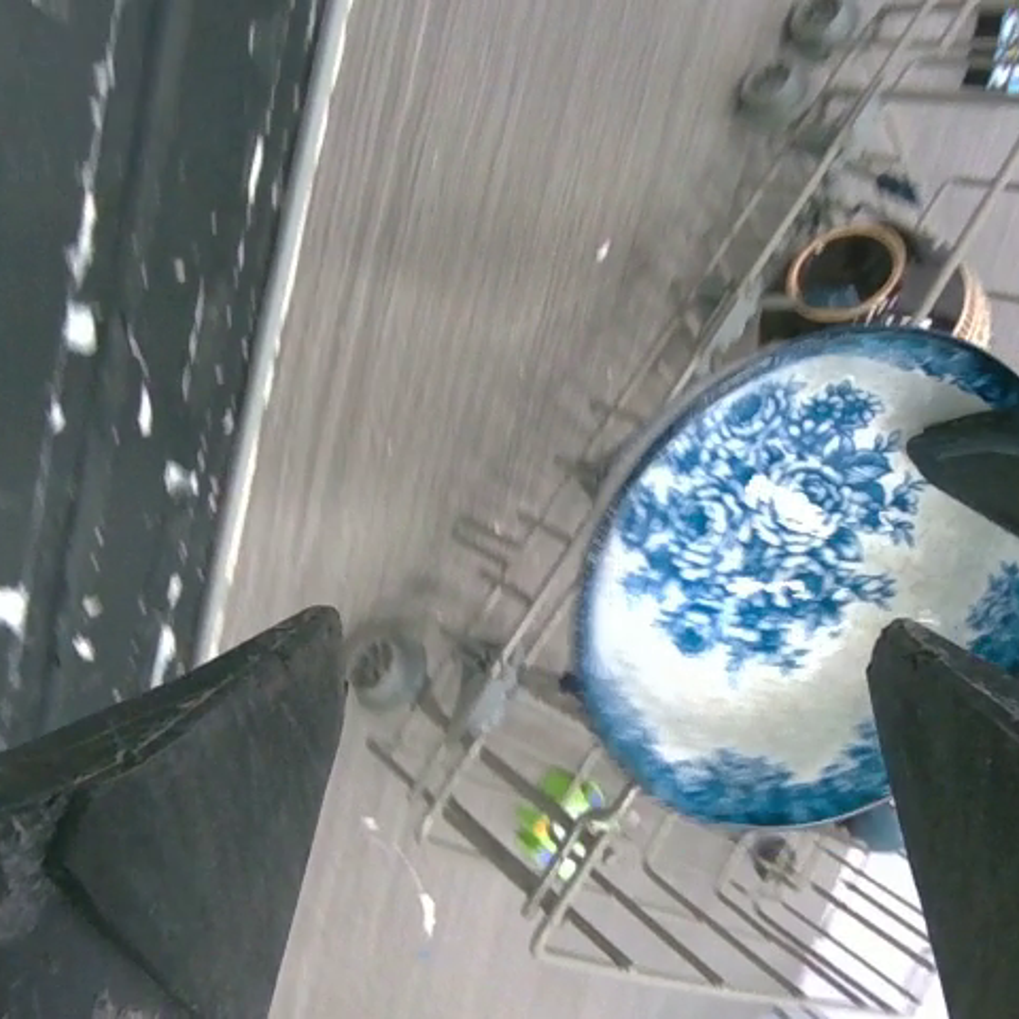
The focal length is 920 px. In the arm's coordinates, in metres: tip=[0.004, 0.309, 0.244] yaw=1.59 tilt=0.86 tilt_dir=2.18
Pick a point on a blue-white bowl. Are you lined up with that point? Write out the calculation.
Blue-white bowl: pixel (782, 540)
Where the gripper would land, going straight down: (124, 361)
Gap right in the image ≈ 0.094 m
Gap up in the image ≈ -0.027 m
Image right, in the arm's axes = (cos(yaw), sin(yaw)) = (cos(1.59), sin(1.59)) = (-0.019, 1.000)
Image up, in the arm's axes = (-sin(yaw), cos(yaw)) = (-1.000, -0.019)
Move = gap right · image right + gap up · image up = 0.094 · (-0.019, 1.000) + (-0.027) · (-1.000, -0.019) = (0.025, 0.095) m
Target = tip + move = (0.004, 0.309) + (0.025, 0.095) = (0.029, 0.404) m
Distance to move = √(0.025² + 0.095²) = 0.098 m
Lined up (within 0.02 m)? 0.098 ≥ 0.02, so no
